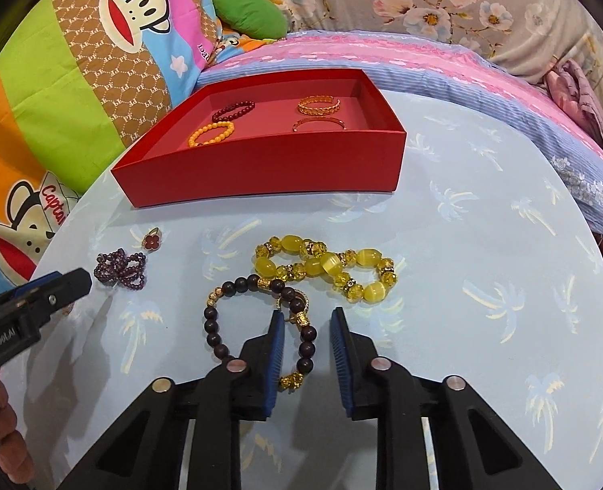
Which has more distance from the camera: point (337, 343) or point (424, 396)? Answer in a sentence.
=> Point (337, 343), it's more distant.
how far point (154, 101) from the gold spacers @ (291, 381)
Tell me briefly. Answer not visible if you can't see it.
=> About 0.491 m, straight-line.
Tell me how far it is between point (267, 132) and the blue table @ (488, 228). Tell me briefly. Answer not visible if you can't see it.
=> About 0.239 m apart.
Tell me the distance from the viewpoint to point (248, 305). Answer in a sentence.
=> I'd say 0.135 m.
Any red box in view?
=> Yes
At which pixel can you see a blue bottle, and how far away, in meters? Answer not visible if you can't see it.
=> not visible
